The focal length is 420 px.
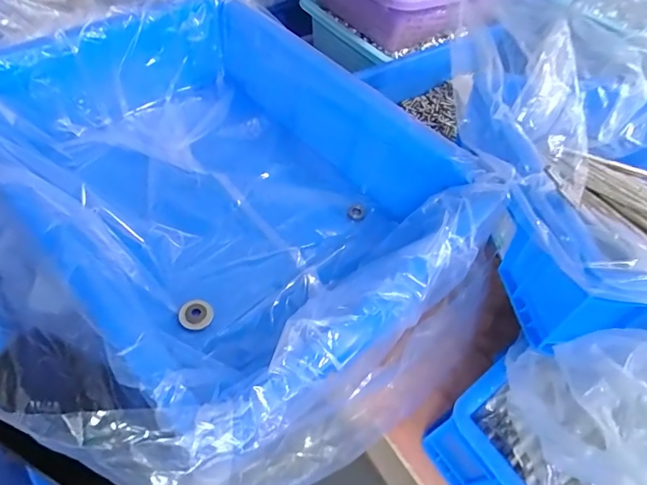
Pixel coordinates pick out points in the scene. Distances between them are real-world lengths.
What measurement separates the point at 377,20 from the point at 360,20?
5.6cm

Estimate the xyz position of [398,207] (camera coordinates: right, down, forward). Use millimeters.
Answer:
(80, -37, 448)

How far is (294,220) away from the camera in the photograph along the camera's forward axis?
438mm

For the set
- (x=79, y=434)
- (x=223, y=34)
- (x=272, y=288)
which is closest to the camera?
(x=79, y=434)

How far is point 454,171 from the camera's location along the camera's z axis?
37.4 centimetres

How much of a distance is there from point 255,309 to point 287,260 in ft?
0.20

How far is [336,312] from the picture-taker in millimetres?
268

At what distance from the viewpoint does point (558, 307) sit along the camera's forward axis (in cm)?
33.7

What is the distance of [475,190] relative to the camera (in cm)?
35.3

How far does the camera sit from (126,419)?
0.21m

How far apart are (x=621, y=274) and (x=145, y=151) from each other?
45.0 centimetres

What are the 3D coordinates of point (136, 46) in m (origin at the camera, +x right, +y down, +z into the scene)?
(-0.209, -0.218, 0.467)

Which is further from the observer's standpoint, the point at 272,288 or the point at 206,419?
the point at 272,288

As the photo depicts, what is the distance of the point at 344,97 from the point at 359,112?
0.071 ft

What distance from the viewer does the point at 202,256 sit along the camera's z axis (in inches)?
15.78

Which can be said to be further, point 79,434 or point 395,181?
point 395,181

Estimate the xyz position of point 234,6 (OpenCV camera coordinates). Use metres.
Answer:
(-0.105, -0.279, 0.495)

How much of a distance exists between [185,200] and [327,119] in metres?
0.17

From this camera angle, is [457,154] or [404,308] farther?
[457,154]

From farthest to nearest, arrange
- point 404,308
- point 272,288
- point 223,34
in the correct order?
point 223,34, point 272,288, point 404,308

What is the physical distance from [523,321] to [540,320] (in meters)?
0.02

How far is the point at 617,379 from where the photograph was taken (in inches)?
9.61

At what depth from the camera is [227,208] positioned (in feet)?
1.42
